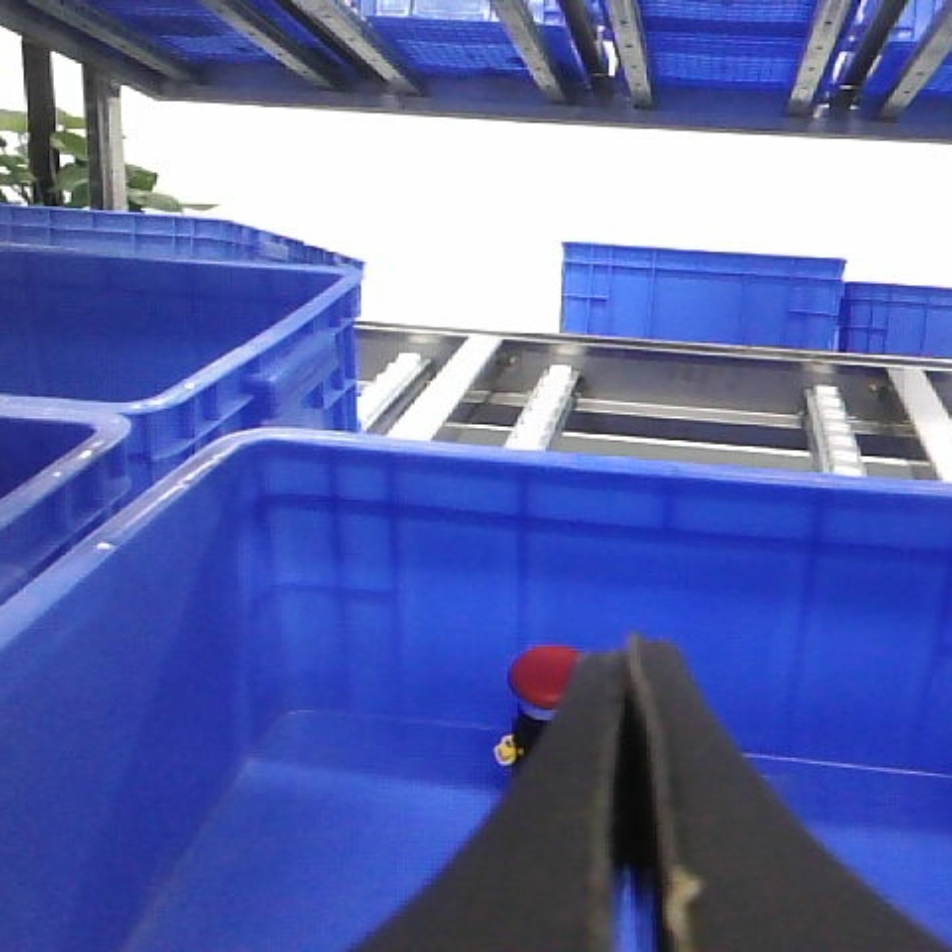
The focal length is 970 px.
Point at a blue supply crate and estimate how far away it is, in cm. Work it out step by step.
Location: (621, 292)
Edge pixels: (564, 288), (839, 304)
Span in pixels = sqrt((839 - 564)^2 + (304 - 288)^2) = 275 px
Physical span ≈ 36.1 cm
Depth = focal length * physical span / span in pixels = 970 * 36.1 / 275 = 127.3 cm
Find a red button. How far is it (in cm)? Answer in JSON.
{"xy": [542, 669], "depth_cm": 43.2}
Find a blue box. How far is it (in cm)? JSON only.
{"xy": [889, 318], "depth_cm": 147.3}
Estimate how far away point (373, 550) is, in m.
0.468
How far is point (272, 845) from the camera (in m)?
0.429
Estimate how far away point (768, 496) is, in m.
0.434
